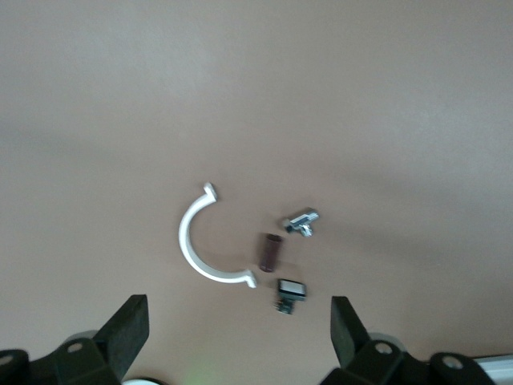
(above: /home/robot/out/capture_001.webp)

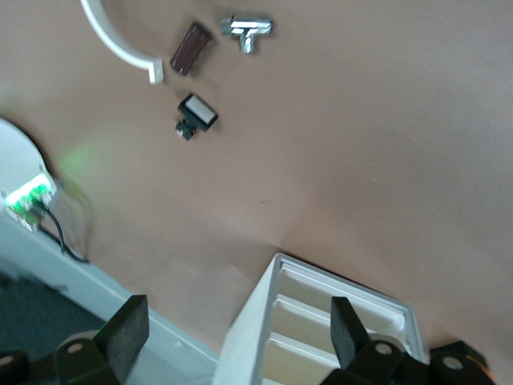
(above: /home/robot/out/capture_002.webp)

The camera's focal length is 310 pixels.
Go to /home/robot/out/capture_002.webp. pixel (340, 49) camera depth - 14.1 inches
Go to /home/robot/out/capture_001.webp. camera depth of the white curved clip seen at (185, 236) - 21.0 inches
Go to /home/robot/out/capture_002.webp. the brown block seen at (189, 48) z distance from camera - 14.8 inches
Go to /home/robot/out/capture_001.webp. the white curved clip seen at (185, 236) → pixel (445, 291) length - 19.0 inches
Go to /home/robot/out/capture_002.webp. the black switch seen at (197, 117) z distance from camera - 16.5 inches
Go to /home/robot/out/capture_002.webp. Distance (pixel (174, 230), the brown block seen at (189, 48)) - 14.0 inches
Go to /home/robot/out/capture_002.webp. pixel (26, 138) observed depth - 21.8 inches
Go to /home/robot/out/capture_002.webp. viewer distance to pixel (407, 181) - 17.1 inches
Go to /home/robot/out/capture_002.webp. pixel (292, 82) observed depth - 15.5 inches
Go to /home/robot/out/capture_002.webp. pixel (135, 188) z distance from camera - 22.6 inches
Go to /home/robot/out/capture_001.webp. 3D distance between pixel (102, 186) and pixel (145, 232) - 4.3 inches
